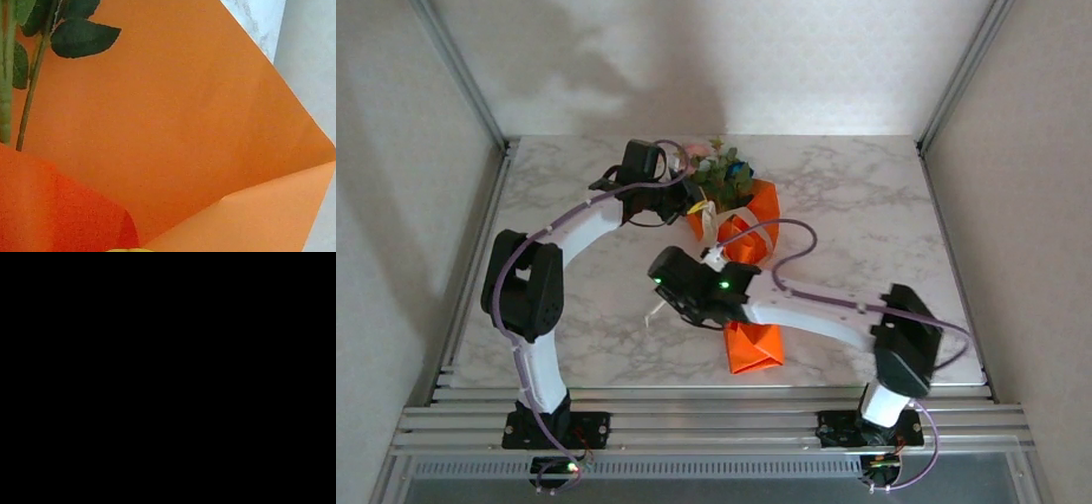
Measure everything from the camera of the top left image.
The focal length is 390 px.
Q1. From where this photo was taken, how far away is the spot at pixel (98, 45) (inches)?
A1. 8.7 in

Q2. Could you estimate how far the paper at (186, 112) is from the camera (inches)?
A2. 9.6 in

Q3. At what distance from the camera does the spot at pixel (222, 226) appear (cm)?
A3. 18.2 cm

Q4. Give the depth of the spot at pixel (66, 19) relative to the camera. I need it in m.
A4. 0.221 m

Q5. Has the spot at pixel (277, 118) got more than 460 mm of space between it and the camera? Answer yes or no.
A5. no

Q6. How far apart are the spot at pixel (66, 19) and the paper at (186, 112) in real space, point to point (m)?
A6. 0.090 m

